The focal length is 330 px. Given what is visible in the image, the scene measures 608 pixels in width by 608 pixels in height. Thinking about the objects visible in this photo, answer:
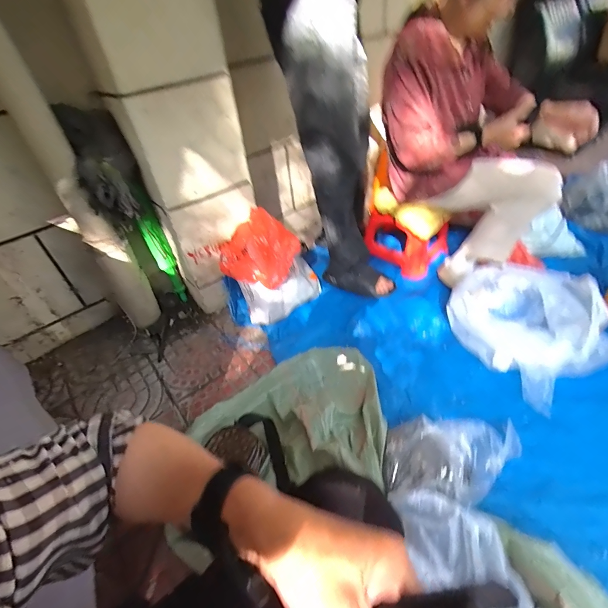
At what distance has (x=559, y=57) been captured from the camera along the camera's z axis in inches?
67.73

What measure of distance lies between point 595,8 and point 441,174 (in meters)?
1.892

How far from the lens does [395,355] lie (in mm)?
1086

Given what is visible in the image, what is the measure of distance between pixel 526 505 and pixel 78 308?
1.388 m

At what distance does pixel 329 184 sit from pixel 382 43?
82.7 centimetres

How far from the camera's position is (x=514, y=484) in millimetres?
768

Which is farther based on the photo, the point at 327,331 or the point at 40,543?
the point at 327,331

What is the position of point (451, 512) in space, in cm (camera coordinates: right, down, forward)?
(27.1, 38.1, 61.3)

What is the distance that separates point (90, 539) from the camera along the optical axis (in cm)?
26.4

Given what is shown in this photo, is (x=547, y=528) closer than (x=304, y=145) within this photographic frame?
Yes

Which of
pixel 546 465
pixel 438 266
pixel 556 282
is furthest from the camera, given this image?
pixel 438 266

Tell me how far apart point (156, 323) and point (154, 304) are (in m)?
0.070

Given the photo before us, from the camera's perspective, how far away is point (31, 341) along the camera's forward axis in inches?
43.28

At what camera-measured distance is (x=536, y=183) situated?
3.416 ft

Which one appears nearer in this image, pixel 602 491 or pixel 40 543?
pixel 40 543

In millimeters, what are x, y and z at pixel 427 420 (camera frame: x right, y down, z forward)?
(282, 266, 761)

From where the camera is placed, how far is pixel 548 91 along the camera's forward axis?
1799 millimetres

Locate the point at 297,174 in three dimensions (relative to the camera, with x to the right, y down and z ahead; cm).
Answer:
(-3.0, -56.6, 146.7)

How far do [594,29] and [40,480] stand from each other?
2944 mm

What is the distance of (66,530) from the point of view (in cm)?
23.9

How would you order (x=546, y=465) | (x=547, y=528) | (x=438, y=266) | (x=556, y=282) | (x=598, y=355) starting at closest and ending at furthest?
1. (x=547, y=528)
2. (x=546, y=465)
3. (x=598, y=355)
4. (x=556, y=282)
5. (x=438, y=266)

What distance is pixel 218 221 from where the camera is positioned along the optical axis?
3.706 ft

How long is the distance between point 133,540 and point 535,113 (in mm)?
1535
